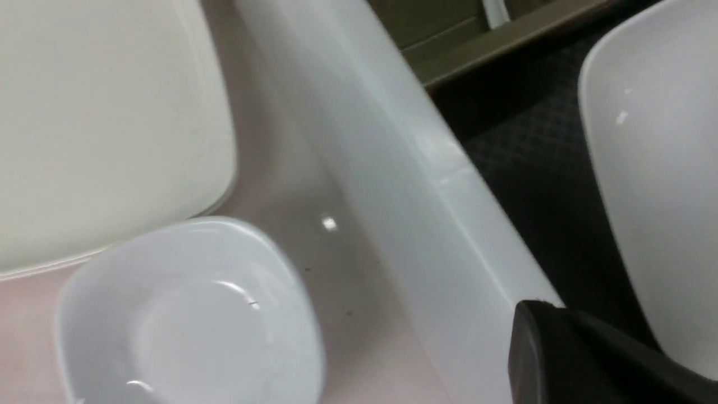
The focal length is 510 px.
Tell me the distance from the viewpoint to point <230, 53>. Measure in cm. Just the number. 35.9
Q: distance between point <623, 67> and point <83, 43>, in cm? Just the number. 36.8
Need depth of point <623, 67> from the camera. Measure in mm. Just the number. 365
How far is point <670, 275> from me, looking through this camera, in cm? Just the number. 33.7
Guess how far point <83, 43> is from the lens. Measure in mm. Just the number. 327
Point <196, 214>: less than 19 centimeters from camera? no
